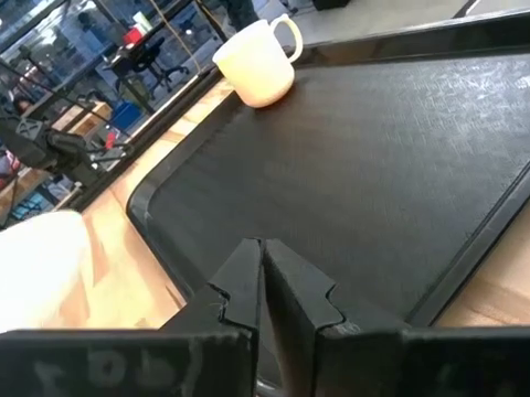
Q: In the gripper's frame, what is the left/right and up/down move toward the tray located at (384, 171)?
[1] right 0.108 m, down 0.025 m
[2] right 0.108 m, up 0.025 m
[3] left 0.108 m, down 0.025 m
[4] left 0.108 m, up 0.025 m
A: 1
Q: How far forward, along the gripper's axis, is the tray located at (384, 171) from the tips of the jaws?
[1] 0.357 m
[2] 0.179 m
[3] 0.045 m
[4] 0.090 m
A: 2
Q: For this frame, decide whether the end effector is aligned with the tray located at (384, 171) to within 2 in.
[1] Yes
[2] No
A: 2
